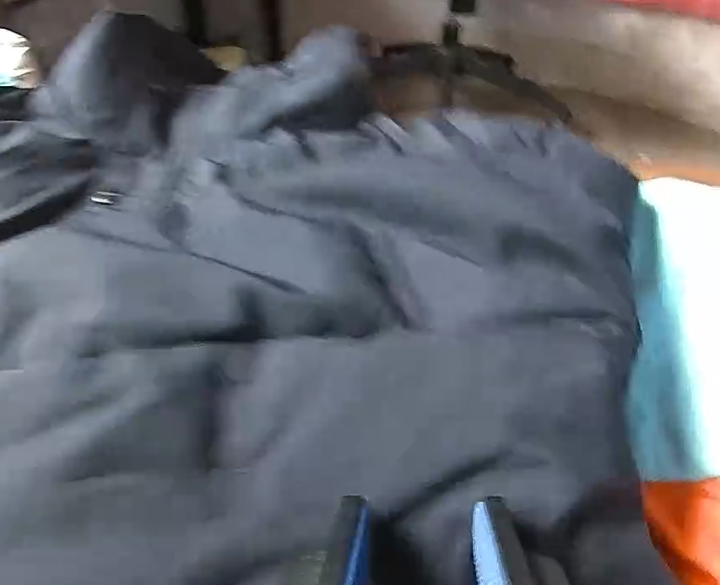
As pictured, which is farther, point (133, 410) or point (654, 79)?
point (654, 79)

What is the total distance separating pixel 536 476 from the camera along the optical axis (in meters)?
0.120

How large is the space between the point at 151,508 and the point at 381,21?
167.2 cm

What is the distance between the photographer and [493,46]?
1.484 meters

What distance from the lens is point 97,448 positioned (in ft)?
0.410

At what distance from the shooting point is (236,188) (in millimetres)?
236

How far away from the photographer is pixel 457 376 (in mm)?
144

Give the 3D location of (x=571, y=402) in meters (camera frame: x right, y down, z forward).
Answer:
(0.060, 0.030, 0.135)

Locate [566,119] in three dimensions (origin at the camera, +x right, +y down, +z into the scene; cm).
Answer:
(52.8, -47.8, 124.9)

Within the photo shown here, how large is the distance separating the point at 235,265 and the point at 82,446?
89 mm

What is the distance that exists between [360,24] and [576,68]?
69.5cm

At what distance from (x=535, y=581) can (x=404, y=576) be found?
1.65 inches

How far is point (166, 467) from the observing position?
5.03 inches

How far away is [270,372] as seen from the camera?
0.151 metres

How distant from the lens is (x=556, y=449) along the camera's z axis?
0.125 metres

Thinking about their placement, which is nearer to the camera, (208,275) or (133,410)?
(133,410)

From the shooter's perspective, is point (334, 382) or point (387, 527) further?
point (334, 382)

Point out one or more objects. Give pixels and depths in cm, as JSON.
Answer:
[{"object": "jacket", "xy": [176, 343], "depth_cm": 15.7}]
